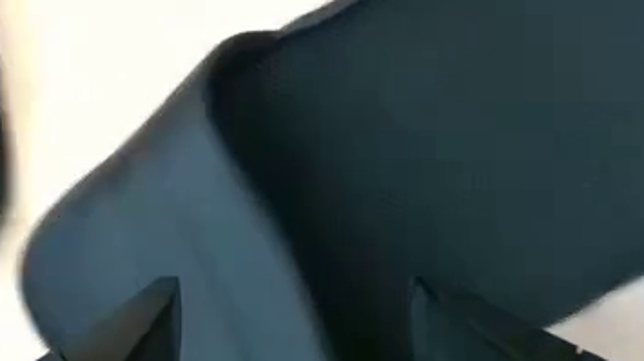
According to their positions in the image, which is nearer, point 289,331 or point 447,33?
point 289,331

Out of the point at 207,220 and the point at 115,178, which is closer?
the point at 207,220

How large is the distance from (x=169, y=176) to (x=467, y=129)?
8.2 cm

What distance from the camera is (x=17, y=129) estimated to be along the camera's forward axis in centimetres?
25.1

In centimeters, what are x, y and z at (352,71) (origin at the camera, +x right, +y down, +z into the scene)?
(0.8, -3.2, 17.6)

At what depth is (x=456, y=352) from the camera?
3.45 inches

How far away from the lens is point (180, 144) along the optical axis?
142mm

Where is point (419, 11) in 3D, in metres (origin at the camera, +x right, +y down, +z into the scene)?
(0.026, -0.046, 0.166)

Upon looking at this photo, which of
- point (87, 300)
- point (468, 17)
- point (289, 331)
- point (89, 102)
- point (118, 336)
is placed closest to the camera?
point (118, 336)

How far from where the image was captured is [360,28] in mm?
173

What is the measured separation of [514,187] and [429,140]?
2.6 centimetres

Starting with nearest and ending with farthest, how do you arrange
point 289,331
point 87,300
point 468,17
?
point 289,331 < point 468,17 < point 87,300

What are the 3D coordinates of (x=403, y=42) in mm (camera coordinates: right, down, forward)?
(22, -38, 170)

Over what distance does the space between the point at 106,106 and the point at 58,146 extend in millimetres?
34

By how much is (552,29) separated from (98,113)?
0.541ft

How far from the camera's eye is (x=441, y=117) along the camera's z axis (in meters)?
0.171

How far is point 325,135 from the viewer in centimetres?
18.0

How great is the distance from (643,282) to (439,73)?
0.078 meters

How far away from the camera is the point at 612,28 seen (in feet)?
0.497

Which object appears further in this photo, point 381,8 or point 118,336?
point 381,8

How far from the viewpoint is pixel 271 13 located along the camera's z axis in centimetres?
19.2

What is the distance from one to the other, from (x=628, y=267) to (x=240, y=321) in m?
0.102

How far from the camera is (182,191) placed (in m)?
0.145
